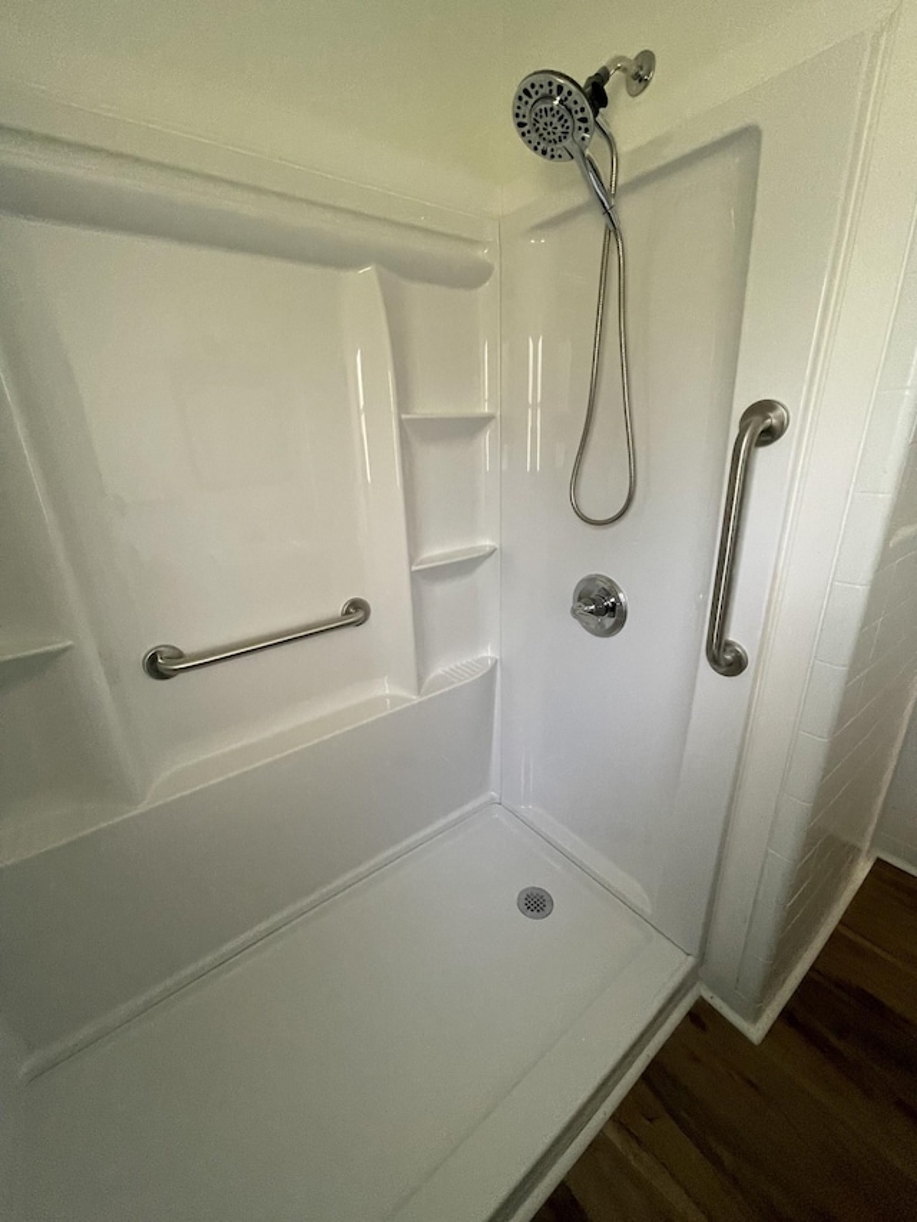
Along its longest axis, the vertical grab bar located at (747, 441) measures forty-eight centimetres.
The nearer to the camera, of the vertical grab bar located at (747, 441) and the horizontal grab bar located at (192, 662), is the vertical grab bar.
